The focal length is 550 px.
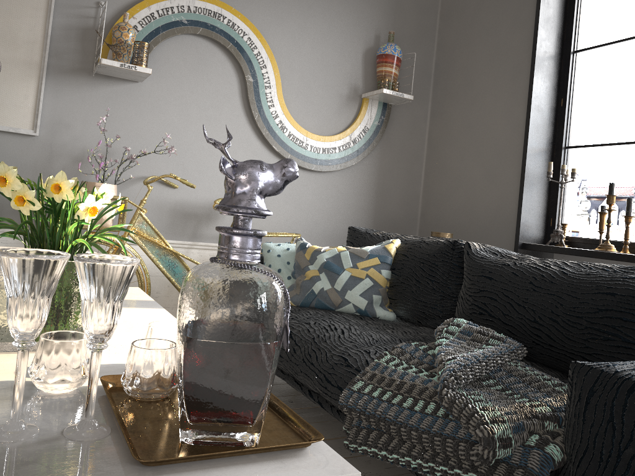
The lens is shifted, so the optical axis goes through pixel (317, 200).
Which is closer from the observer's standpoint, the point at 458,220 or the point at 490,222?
the point at 490,222

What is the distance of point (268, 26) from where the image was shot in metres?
3.51

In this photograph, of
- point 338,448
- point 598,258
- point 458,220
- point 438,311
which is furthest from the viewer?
point 458,220

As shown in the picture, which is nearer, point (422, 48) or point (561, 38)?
point (561, 38)

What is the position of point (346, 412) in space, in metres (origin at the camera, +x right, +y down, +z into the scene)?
(0.08, 0.59, 1.54)

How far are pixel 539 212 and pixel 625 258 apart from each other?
2.21 ft

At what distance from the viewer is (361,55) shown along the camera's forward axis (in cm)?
386

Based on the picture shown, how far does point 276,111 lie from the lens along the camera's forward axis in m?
3.51

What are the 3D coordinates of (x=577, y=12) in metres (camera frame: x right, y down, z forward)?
(1.59, -1.15, 3.36)

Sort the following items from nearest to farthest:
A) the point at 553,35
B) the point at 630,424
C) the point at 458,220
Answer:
the point at 630,424 < the point at 553,35 < the point at 458,220

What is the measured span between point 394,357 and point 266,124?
2.15 m

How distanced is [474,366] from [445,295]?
2.81ft

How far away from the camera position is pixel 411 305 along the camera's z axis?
2.33 m

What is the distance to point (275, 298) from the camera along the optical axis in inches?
28.0

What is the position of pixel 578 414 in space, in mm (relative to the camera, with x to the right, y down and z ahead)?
(511, 419, 1075)

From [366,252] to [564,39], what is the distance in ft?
6.63

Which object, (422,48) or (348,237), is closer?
(348,237)

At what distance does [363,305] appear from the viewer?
2.35 m

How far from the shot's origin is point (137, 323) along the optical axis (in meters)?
1.35

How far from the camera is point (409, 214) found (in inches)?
161

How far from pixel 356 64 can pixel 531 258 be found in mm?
2230

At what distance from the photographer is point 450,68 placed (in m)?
3.99

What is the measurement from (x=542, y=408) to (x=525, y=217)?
2223 millimetres
